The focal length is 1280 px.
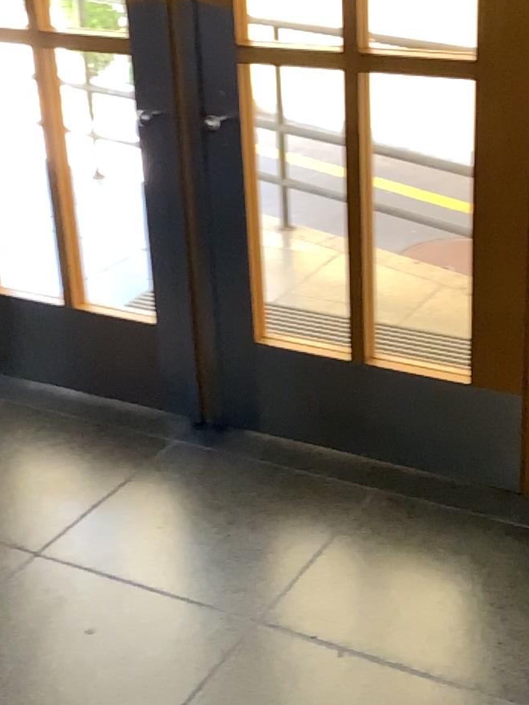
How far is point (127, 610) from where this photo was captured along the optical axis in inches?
126

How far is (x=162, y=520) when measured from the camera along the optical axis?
3.58 metres

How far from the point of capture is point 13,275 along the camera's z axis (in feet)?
14.2

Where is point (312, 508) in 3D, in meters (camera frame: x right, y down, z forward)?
(0.14, 0.44, 3.60)

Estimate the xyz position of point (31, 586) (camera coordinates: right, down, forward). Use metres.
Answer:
(-0.60, 0.60, 3.33)

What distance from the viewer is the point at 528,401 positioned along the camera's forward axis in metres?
3.44

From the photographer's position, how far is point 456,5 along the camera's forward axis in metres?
3.17

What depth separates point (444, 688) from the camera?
2.89 metres

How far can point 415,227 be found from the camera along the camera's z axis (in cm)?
349

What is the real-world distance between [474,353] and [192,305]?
0.92m

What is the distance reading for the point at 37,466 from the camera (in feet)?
12.8

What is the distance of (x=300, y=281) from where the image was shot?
4.75m

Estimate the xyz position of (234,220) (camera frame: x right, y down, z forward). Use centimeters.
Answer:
(-9, -39, 376)
